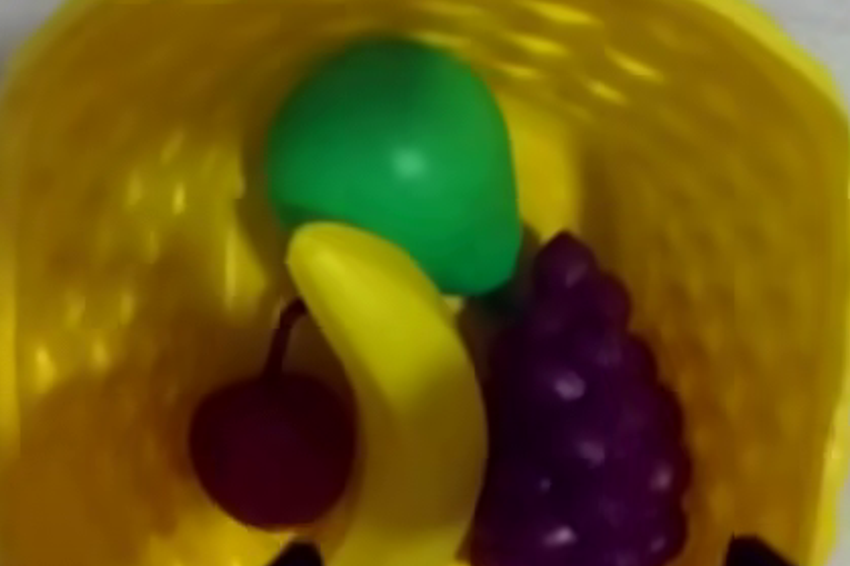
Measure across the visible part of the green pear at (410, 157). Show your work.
True size ≈ 7.0 cm
Opposite edges: (280, 106), (516, 200)
Size in pixels = sqrt((516 - 280)^2 + (200 - 106)^2) = 254 px
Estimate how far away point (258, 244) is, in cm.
23.5
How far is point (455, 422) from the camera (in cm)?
20.1
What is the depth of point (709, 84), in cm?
17.0
